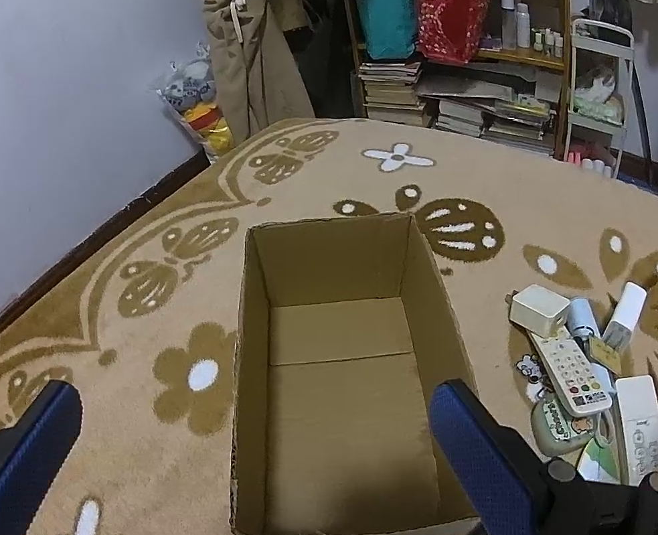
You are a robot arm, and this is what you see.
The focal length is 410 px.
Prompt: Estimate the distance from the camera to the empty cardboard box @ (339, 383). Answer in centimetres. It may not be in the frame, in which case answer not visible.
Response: 34.9 centimeters.

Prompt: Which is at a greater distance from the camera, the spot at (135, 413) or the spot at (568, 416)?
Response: The spot at (135, 413).

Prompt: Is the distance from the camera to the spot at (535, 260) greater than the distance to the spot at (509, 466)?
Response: Yep.

